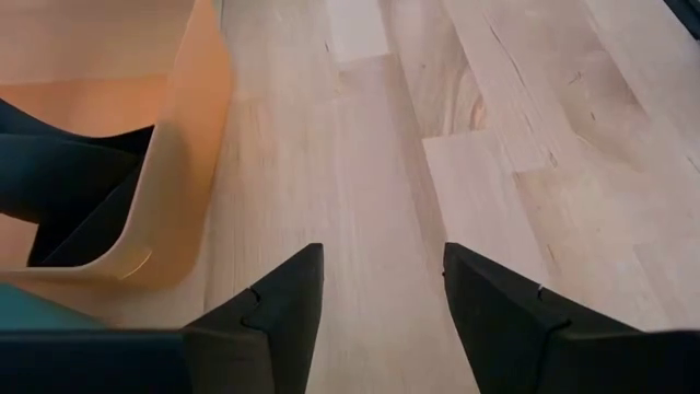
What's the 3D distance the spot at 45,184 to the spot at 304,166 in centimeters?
13.0

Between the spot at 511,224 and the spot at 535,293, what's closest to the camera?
spot at 535,293

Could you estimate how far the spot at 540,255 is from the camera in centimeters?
18.7

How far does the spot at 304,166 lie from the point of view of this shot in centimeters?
22.5

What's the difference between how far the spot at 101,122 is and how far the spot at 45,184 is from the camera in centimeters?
9.3

